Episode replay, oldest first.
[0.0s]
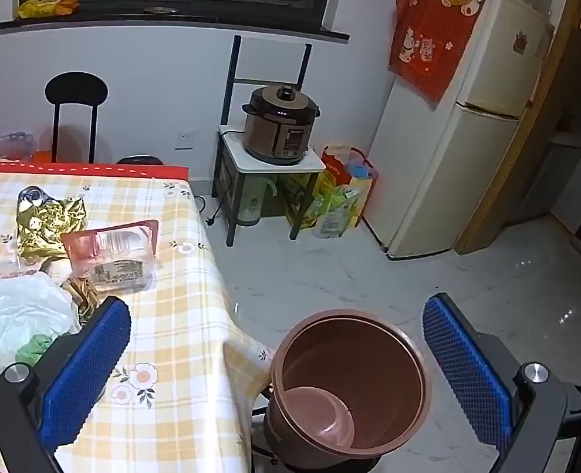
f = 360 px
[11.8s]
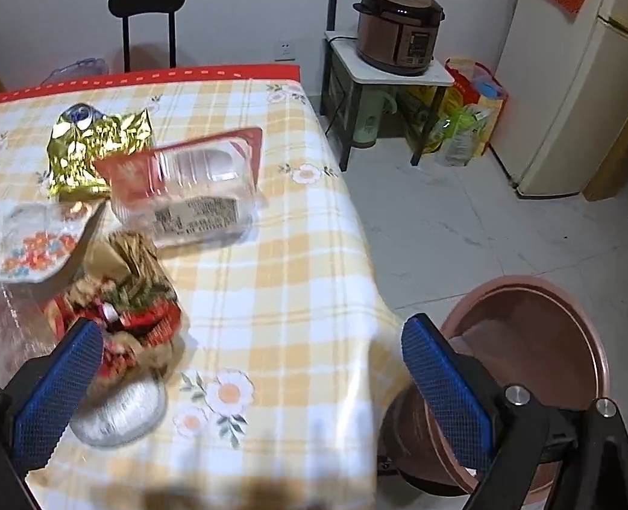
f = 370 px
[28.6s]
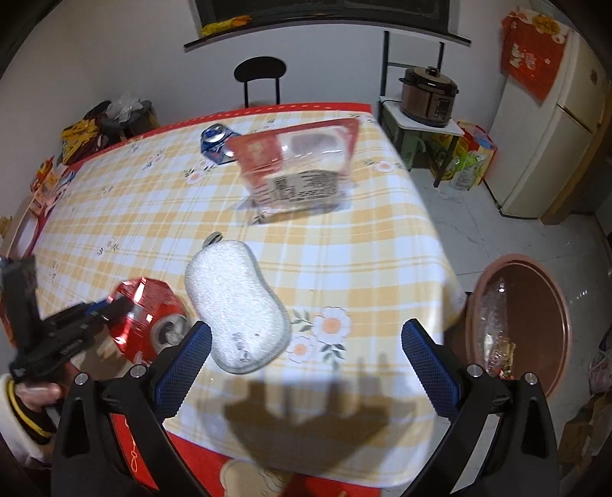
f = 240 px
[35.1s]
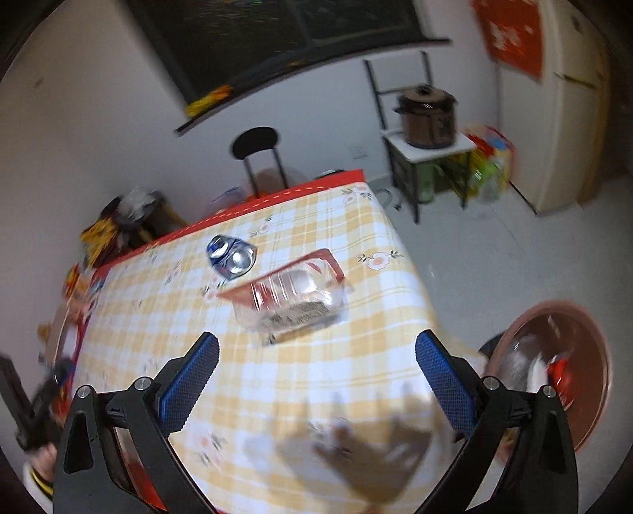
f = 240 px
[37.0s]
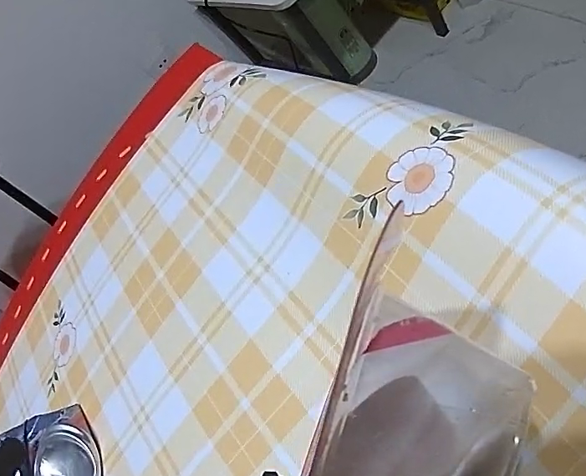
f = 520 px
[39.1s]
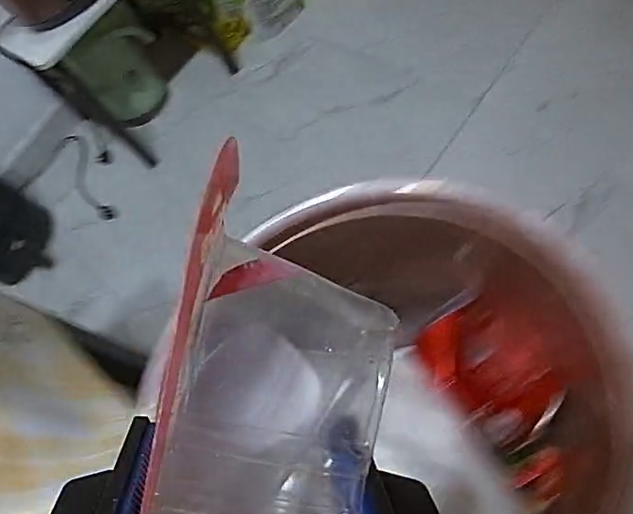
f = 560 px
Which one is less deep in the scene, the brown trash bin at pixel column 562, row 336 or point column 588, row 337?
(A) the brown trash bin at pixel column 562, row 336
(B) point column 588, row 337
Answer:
B
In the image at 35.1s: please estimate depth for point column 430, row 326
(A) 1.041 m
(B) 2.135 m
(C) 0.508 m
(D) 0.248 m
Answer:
D
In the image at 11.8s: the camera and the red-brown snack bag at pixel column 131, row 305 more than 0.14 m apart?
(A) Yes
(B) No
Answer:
A
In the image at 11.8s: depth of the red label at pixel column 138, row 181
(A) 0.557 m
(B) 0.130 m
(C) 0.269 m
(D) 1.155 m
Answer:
C
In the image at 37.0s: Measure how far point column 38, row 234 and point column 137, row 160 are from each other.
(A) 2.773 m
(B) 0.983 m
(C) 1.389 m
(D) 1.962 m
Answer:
B
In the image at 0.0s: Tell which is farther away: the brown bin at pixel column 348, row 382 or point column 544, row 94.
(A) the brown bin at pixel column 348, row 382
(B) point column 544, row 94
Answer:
B
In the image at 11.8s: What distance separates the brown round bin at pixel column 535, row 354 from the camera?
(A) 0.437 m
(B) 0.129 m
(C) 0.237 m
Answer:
A
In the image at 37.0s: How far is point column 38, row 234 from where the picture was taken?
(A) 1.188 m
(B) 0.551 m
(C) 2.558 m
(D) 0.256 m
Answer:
A
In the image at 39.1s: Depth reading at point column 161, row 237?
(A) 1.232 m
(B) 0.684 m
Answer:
A
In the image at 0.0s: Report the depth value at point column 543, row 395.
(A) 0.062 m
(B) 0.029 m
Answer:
A
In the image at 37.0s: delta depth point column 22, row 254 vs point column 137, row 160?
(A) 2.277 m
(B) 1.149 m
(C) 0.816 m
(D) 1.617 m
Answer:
C
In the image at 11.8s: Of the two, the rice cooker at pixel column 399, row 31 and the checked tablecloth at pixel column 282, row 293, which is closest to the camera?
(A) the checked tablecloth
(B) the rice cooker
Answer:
A
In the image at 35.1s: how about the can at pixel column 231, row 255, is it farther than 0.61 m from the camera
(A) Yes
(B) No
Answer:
B
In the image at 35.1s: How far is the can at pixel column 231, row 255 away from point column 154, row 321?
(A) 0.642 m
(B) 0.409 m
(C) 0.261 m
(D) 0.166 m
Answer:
C
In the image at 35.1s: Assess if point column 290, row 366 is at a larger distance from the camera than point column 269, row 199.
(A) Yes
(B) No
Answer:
B
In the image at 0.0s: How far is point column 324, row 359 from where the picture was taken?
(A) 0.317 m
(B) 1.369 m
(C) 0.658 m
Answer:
C
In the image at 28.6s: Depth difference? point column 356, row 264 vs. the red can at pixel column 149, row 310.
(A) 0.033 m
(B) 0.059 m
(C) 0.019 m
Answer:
B
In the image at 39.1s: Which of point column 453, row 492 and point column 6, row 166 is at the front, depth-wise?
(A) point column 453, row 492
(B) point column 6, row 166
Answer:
A
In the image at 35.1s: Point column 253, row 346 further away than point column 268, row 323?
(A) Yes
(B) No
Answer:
A
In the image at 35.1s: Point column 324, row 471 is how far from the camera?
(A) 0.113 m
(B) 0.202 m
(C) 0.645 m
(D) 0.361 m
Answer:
B
